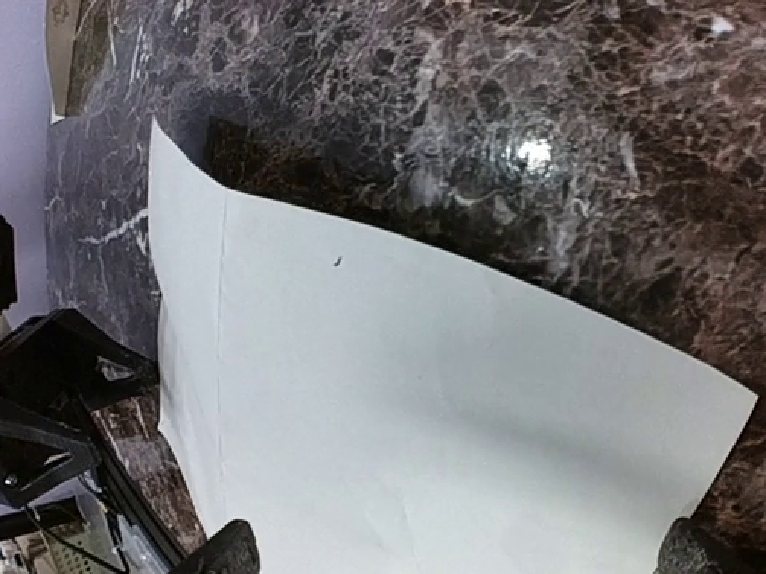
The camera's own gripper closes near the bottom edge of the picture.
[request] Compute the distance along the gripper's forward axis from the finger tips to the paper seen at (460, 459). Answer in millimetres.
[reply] 33 mm
